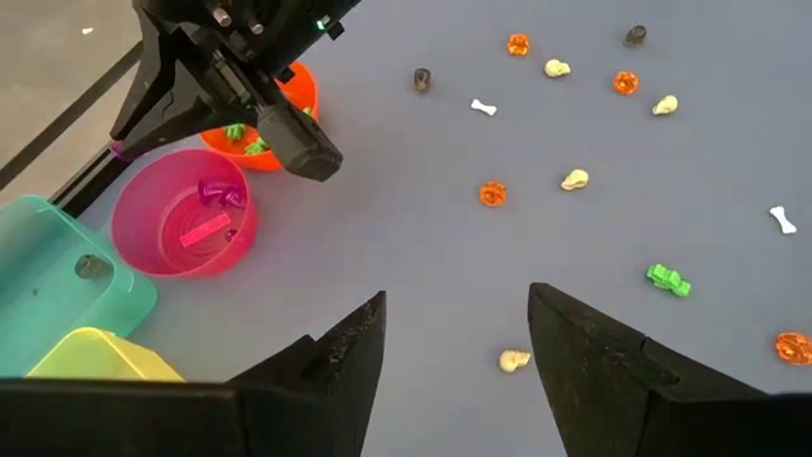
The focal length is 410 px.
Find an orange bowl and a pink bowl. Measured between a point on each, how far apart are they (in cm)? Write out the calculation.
Orange bowl: at (300, 89), depth ≈ 41.2 cm
Pink bowl: at (184, 234), depth ≈ 38.1 cm
Difference in the image plane ≈ 17.6 cm
Depth difference = 41.2 − 38.1 = 3.1 cm
Total distance = √(difference in the image plane² + depth difference²) = √(17.6² + 3.1²) = 17.9 cm
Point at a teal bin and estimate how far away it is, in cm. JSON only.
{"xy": [71, 287], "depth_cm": 37.0}
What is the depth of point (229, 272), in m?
0.367
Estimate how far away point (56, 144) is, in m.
1.418
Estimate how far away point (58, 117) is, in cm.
146.7
